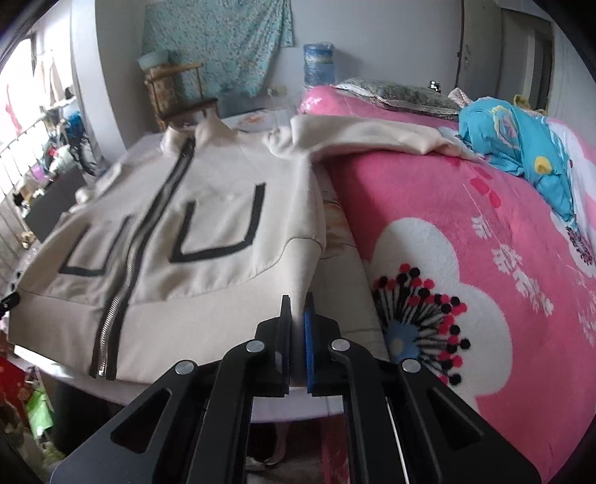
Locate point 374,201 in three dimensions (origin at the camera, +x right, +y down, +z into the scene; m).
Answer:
(0.098, -0.055, 0.268)

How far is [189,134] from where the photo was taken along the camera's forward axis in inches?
18.36

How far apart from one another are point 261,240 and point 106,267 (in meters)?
0.229

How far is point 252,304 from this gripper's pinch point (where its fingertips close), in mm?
76

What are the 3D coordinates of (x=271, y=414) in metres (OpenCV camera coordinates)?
(-0.018, 0.129, 0.141)

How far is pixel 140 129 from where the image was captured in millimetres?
1435

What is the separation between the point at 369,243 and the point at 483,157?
0.475 metres

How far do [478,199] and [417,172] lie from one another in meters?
0.110

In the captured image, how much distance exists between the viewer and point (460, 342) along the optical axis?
0.139m

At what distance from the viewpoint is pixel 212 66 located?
141.3 centimetres

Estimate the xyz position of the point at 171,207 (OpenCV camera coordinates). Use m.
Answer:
(-0.190, -0.059, 0.312)

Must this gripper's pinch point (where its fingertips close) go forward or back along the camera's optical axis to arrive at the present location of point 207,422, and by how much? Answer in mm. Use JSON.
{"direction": "back", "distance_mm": 85}

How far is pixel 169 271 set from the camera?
0.228 meters

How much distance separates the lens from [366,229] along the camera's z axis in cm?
25.5

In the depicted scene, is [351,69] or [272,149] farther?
[351,69]

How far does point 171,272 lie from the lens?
227 millimetres

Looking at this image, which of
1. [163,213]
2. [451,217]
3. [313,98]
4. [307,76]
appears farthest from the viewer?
[307,76]

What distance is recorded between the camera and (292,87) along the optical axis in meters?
1.663

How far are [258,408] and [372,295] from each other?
0.146 metres

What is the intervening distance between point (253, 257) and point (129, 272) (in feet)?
0.543

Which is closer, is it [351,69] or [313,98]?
[313,98]

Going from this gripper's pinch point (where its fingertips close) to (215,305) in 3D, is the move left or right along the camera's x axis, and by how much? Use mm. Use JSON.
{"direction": "left", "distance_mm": 75}

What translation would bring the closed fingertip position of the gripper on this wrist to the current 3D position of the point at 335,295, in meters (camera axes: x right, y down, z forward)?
(0.034, 0.007, 0.068)

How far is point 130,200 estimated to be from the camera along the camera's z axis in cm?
34.9

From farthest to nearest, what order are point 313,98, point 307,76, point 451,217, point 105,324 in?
point 307,76 → point 313,98 → point 451,217 → point 105,324

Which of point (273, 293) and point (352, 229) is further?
point (352, 229)

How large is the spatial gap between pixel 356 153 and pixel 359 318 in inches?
10.73
